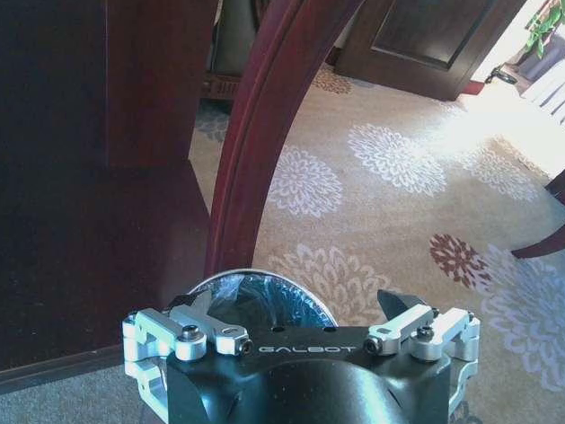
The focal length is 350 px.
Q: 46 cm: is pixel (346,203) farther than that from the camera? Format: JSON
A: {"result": true}
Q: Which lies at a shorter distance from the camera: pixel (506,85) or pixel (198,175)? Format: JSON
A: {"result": "pixel (198,175)"}
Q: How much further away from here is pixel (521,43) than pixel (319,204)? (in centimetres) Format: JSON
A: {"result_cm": 147}
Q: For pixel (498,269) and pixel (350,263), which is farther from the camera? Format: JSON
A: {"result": "pixel (498,269)"}
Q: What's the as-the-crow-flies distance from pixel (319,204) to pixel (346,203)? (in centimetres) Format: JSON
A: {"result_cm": 10}
